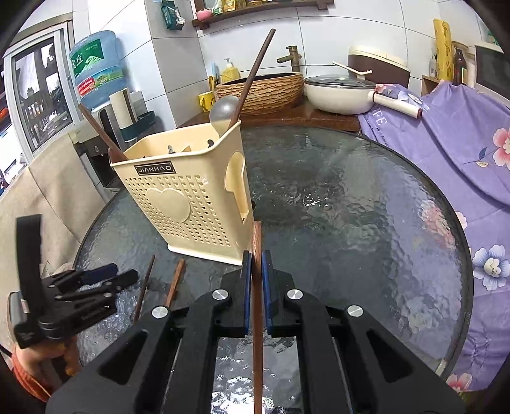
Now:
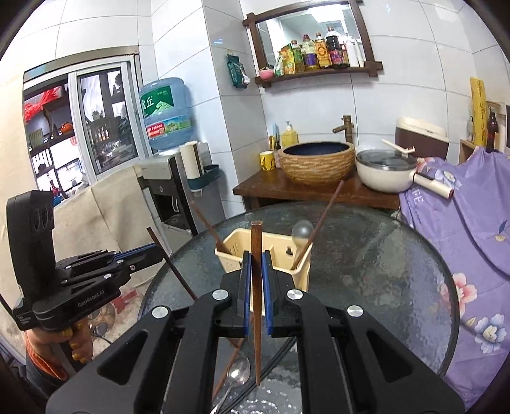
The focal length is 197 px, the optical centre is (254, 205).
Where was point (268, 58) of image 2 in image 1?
[207, 1]
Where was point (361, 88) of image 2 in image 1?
[309, 21]
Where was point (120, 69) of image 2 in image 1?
[53, 39]
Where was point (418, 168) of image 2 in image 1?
[378, 90]
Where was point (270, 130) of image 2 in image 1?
[209, 70]
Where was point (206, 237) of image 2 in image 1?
hidden
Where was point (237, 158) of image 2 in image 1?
[174, 101]
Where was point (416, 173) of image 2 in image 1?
[376, 92]
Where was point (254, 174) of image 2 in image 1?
[194, 117]
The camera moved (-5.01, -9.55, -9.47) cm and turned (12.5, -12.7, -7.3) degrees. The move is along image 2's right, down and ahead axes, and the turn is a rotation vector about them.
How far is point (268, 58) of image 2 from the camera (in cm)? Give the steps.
Same point in image 1: (207, 1)
Lens distortion: too large to triangulate
Depth by eye ~ 100.5 cm
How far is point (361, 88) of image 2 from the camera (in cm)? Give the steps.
Same point in image 1: (309, 21)
Lens distortion: too large to triangulate
Depth by eye ~ 82.5 cm
